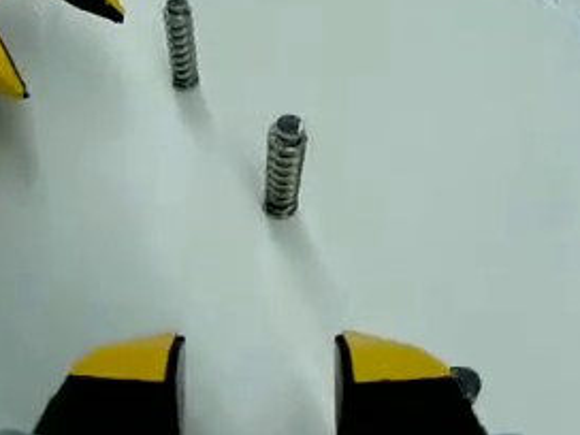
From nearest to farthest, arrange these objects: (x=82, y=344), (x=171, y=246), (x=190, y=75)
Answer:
(x=82, y=344), (x=171, y=246), (x=190, y=75)

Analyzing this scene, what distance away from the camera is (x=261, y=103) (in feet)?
0.83

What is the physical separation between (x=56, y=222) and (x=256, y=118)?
122 mm

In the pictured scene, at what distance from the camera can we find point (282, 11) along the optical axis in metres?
0.30

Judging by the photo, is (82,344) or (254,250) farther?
(254,250)

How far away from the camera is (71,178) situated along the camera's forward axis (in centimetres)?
21.4

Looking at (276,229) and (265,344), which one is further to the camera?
(276,229)

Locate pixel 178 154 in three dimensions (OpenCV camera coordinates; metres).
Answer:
(-0.058, -0.032, 0.228)

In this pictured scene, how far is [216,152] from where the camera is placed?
0.23 metres

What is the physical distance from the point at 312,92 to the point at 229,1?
4.52 inches

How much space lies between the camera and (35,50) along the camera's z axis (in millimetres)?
263

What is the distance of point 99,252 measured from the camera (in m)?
0.20

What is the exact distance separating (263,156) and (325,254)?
0.06 m

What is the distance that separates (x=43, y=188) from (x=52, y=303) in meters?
0.07

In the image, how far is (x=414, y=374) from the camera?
88 mm

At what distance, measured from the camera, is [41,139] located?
0.23 metres

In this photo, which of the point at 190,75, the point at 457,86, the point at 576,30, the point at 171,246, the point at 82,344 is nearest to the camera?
the point at 82,344

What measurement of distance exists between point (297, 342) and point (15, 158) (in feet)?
0.58

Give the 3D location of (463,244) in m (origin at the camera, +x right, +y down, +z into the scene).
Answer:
(0.086, 0.016, 0.214)

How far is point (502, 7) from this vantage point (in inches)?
13.33

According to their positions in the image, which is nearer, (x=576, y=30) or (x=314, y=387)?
(x=314, y=387)

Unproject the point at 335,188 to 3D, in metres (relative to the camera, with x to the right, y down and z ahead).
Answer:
(0.023, -0.014, 0.225)

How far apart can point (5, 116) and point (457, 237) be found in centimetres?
26.6
